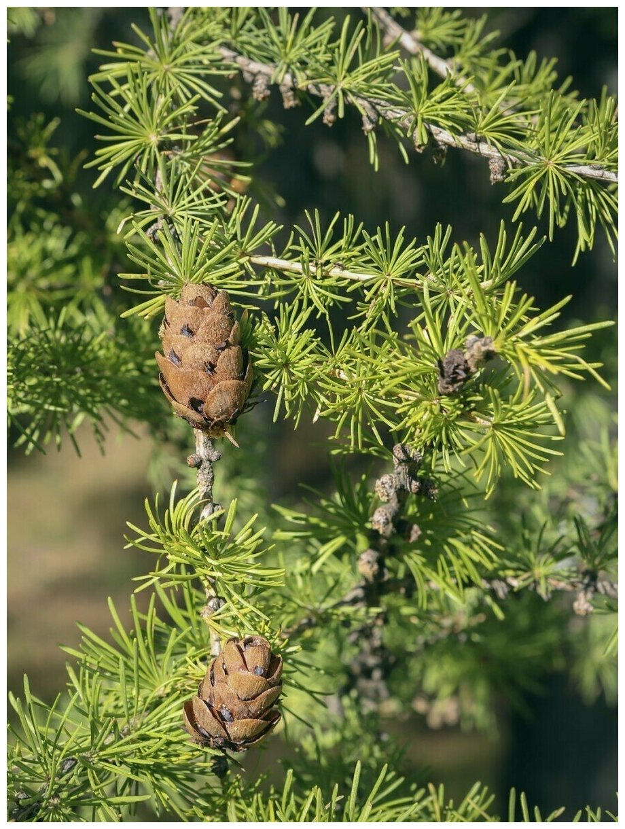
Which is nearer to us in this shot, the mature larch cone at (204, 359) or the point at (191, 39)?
I'd say the mature larch cone at (204, 359).
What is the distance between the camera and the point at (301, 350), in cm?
Estimated at 26.7 centimetres.
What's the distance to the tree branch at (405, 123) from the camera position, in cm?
The tree branch at (405, 123) sits about 27.7 centimetres away.
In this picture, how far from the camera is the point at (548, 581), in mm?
It's about 319 millimetres away.
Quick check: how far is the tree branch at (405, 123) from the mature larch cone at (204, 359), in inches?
Straight line: 3.1 inches.
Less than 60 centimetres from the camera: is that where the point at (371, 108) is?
Yes
